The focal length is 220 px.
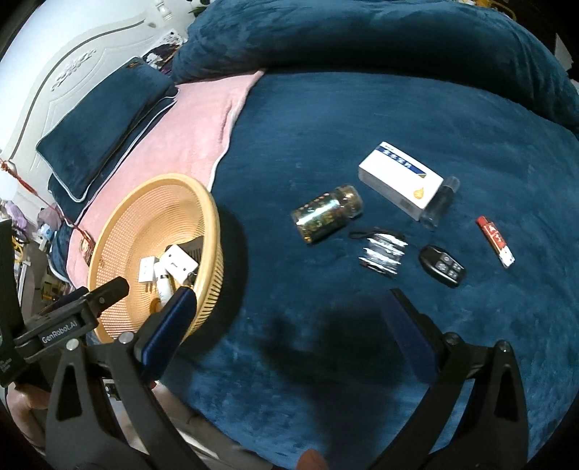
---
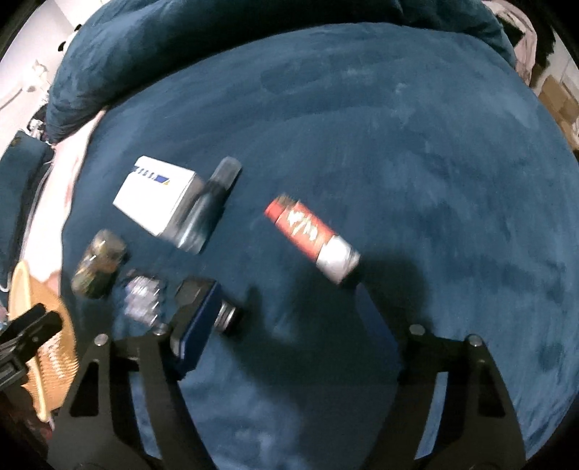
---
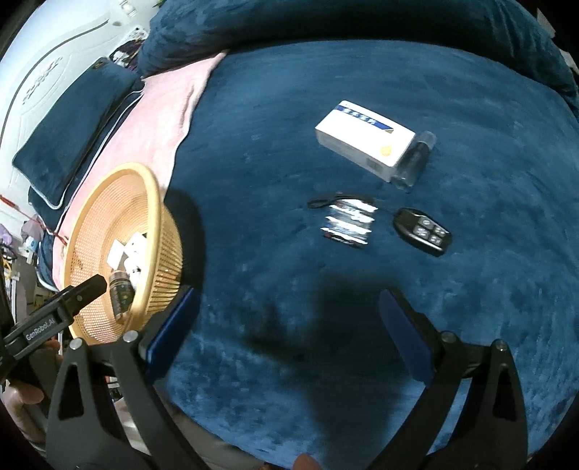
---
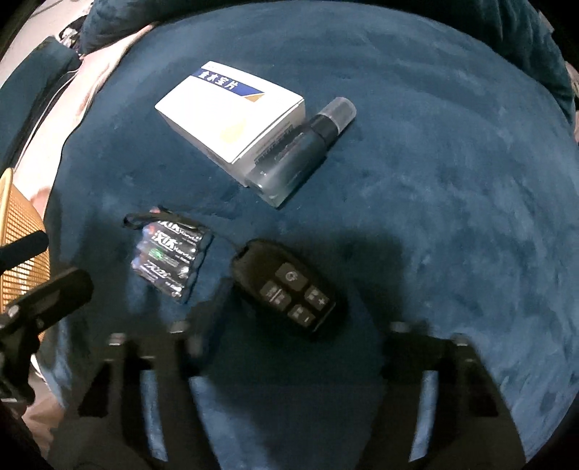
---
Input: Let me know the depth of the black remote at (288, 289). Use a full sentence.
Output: Along the camera's viewing axis, the black remote at (288, 289) is 109 mm out.
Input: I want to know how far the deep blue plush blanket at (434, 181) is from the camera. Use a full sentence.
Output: The photo places the deep blue plush blanket at (434, 181) at a depth of 127 mm.
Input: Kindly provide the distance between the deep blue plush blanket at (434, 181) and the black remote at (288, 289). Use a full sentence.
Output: The actual distance between the deep blue plush blanket at (434, 181) and the black remote at (288, 289) is close to 122 mm.
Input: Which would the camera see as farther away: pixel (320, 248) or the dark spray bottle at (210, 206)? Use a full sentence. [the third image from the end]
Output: Between pixel (320, 248) and the dark spray bottle at (210, 206), the object deeper in the scene is the dark spray bottle at (210, 206).
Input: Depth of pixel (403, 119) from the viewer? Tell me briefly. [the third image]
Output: In camera coordinates, pixel (403, 119) has a depth of 255 mm.
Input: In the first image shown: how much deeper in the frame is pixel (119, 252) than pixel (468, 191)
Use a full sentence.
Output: Pixel (119, 252) is more remote from the camera than pixel (468, 191) by 81 mm.
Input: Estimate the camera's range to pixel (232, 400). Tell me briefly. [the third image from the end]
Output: In camera coordinates, pixel (232, 400) has a depth of 138 mm.
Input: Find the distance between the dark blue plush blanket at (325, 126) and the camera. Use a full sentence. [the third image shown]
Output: From where the picture was taken, the dark blue plush blanket at (325, 126) is about 246 mm away.
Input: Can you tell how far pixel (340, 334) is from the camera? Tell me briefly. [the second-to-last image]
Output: The depth of pixel (340, 334) is 194 mm.
